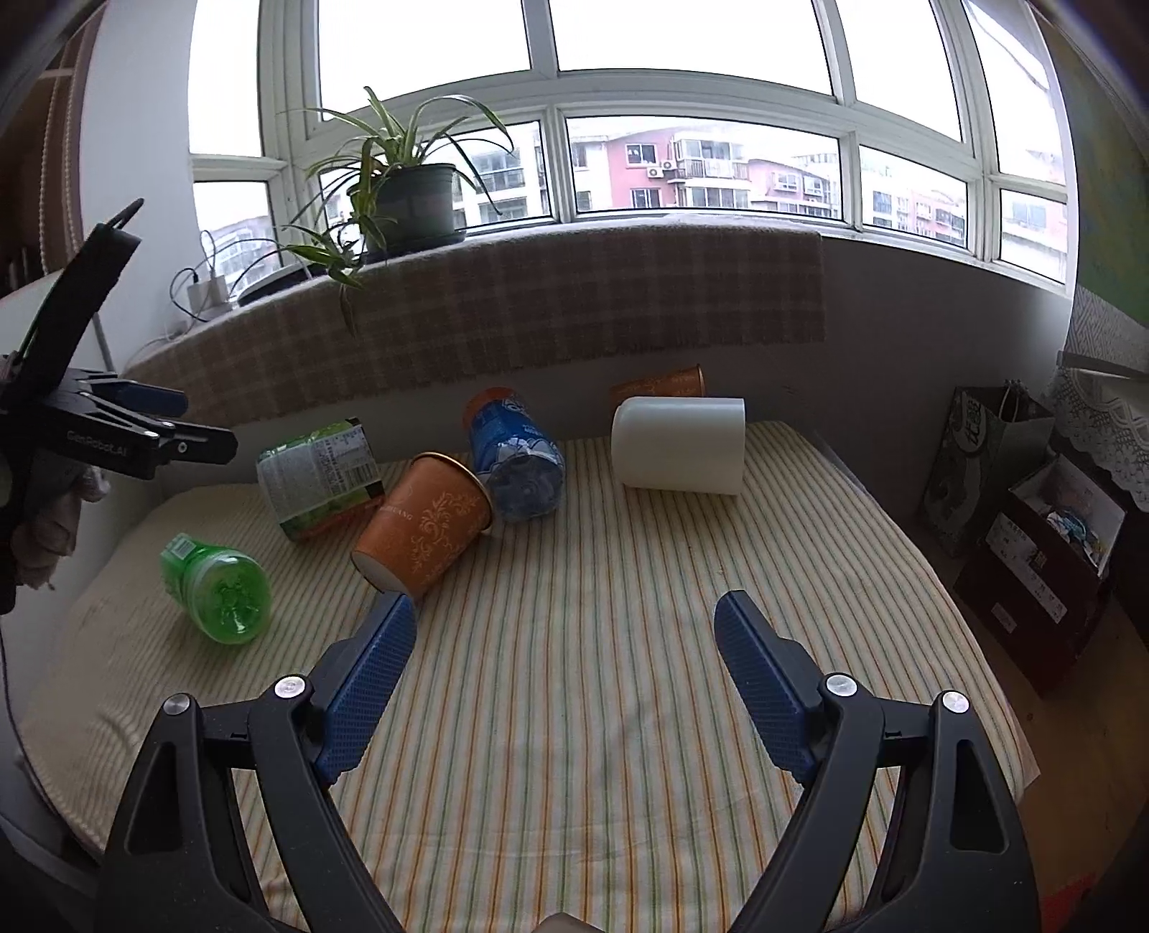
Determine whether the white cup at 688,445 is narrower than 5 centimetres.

No.

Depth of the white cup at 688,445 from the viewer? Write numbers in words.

Thirty centimetres.

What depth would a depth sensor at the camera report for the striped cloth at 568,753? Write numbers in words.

Eighteen centimetres.

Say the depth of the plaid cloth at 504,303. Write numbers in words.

Thirty-nine centimetres.

